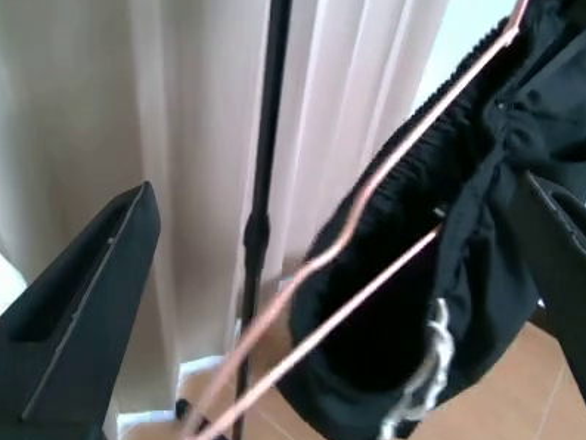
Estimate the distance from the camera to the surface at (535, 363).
~1.6m.
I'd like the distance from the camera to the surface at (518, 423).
~1.4m.
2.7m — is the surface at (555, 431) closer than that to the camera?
Yes.
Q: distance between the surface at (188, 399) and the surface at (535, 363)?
~1.1m.
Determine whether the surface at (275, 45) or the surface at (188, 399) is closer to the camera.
The surface at (275, 45).
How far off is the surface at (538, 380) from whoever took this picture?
~1.5m.
